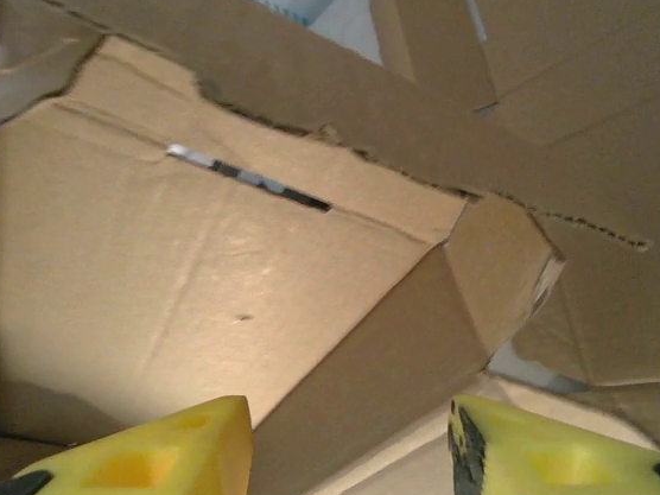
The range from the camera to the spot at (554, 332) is 311 millimetres.
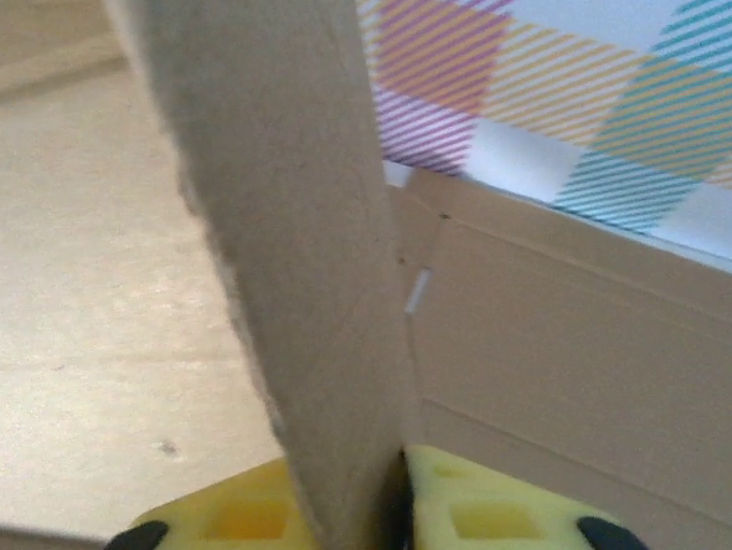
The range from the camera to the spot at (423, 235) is 429 millimetres.
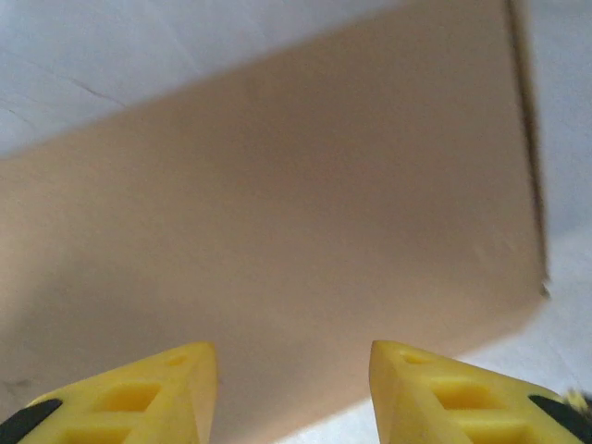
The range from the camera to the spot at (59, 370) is 216 millimetres.
